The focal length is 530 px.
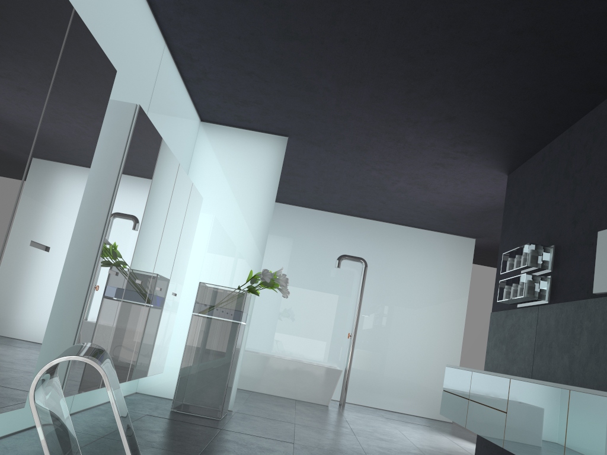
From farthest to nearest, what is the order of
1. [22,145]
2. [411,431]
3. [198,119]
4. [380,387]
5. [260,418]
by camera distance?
[380,387], [411,431], [198,119], [260,418], [22,145]

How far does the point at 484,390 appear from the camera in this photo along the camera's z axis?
4.67 metres

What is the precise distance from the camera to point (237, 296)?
20.3 feet

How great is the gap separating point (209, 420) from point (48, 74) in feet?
13.9

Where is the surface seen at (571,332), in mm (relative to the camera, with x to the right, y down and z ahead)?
(2443, 854, 4786)

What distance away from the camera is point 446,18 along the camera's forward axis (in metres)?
4.27

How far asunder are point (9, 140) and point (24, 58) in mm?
400

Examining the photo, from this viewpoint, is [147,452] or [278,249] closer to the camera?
[147,452]

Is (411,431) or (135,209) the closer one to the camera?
(135,209)

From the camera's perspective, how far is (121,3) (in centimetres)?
431

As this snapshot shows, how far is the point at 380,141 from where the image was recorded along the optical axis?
6992 millimetres

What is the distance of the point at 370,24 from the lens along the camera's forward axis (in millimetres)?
4533

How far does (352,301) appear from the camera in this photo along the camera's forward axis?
35.5ft

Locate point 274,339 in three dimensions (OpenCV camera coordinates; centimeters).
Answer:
(-58, 204, 1065)

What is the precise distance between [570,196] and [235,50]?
3726 millimetres

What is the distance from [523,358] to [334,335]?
209 inches

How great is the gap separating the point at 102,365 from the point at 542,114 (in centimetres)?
517

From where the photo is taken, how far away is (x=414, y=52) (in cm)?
482

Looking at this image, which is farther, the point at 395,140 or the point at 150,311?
the point at 395,140

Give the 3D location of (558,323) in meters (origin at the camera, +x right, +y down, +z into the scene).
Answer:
(2.46, 0.82, 5.06)

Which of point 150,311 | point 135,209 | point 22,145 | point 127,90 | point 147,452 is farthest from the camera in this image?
point 150,311

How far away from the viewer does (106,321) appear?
13.7 ft

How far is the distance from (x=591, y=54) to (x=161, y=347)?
203 inches
